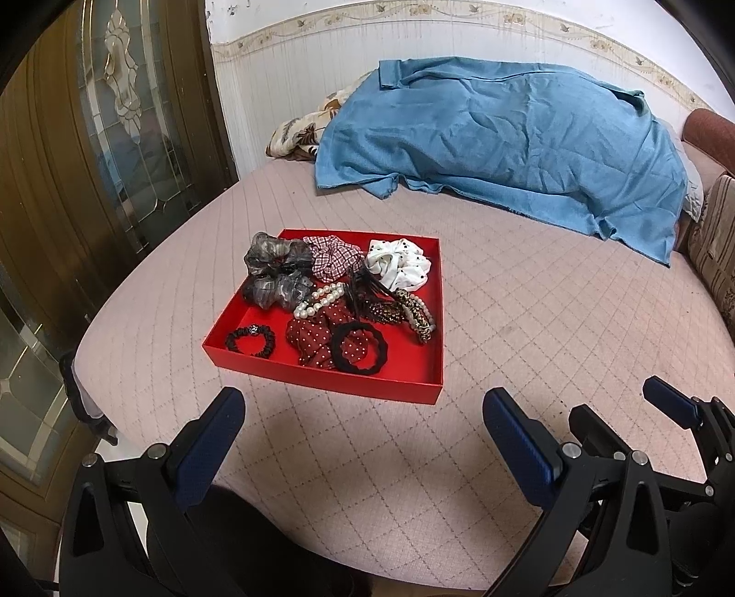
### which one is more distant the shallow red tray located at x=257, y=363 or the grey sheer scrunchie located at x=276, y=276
the grey sheer scrunchie

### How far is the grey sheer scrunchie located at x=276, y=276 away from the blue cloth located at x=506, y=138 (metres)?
0.541 metres

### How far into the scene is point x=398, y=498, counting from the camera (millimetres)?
189 millimetres

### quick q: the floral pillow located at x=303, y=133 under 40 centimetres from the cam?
no

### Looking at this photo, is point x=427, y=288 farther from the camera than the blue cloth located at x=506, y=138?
no

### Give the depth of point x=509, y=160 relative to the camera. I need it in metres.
0.493 metres

